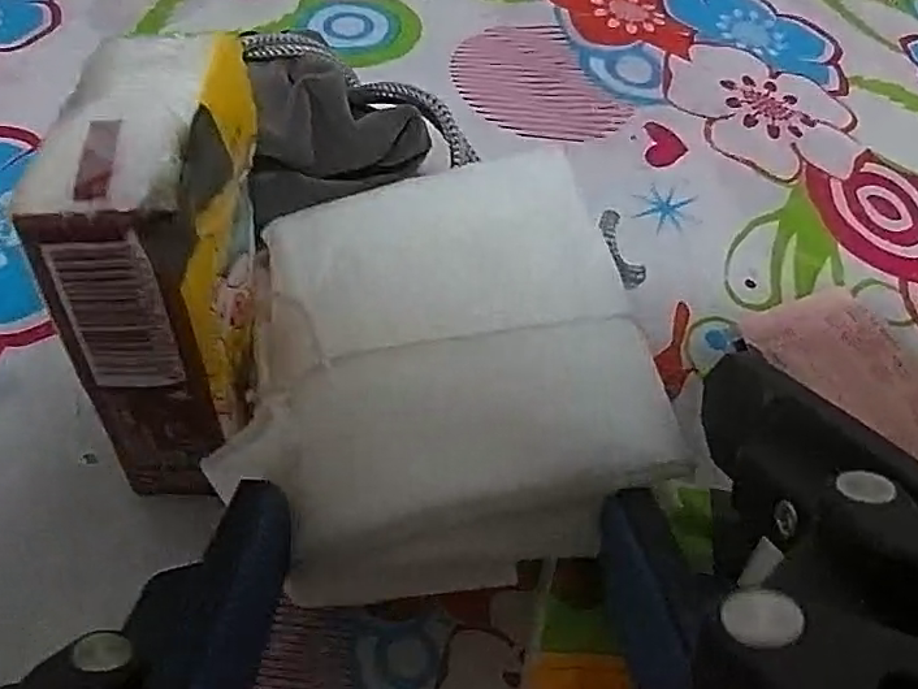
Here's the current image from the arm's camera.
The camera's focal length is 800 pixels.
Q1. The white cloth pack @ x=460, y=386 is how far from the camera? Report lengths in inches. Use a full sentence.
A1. The depth of the white cloth pack @ x=460, y=386 is 5.1 inches.

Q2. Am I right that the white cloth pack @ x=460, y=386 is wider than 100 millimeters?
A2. No

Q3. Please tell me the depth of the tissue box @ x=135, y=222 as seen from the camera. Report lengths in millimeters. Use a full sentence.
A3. In camera coordinates, the tissue box @ x=135, y=222 has a depth of 97 millimeters.

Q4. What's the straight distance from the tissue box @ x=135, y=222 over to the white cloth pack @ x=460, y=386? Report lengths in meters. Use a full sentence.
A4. The real-world distance between the tissue box @ x=135, y=222 and the white cloth pack @ x=460, y=386 is approximately 0.058 meters.

